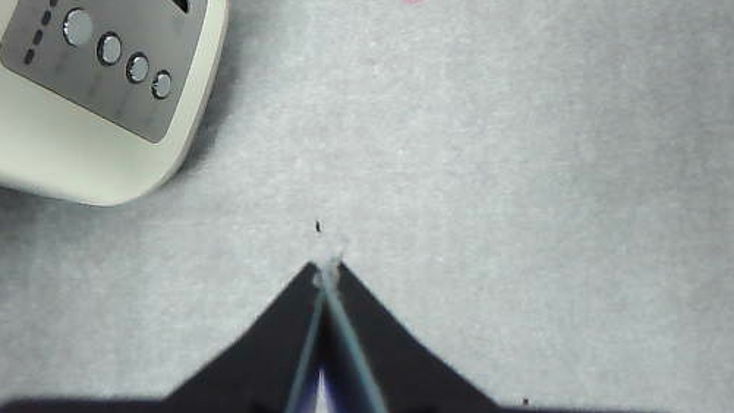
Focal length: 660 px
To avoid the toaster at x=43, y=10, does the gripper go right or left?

right

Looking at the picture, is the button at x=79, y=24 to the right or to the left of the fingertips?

left

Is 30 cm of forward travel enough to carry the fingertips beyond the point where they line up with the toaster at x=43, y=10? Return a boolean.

true

